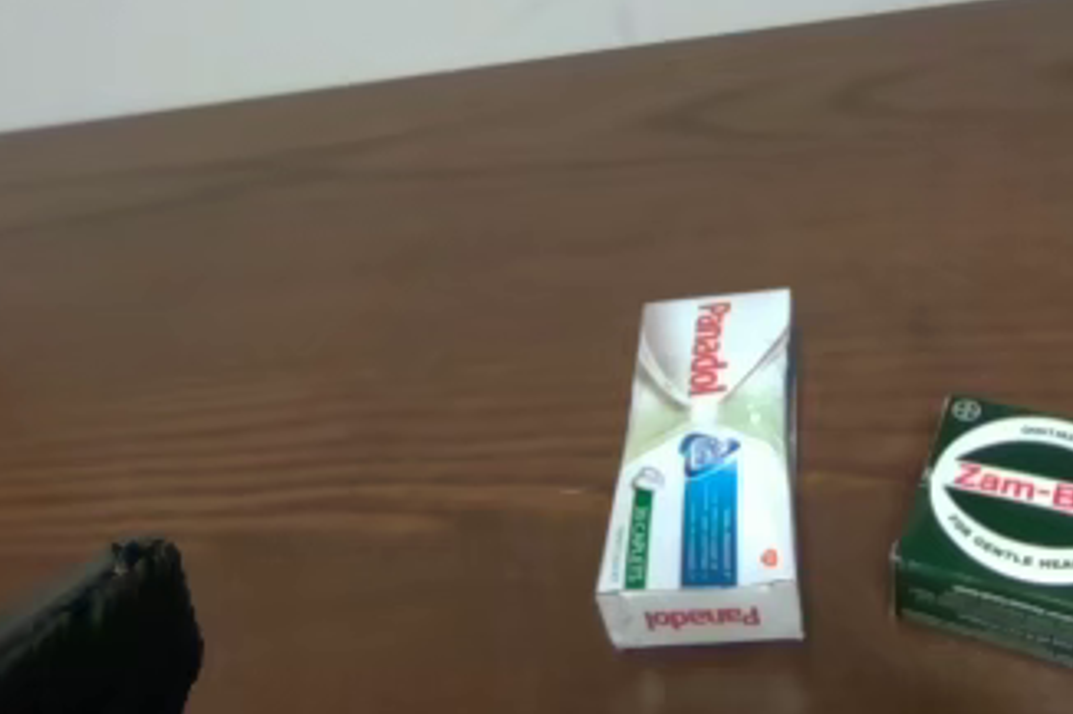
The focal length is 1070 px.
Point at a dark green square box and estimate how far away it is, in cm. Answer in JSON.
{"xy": [1035, 547], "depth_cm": 26.0}
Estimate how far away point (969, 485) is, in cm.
27.8
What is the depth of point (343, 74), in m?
0.629
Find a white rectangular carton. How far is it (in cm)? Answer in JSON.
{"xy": [699, 567], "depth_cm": 26.8}
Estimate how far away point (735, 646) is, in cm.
27.7
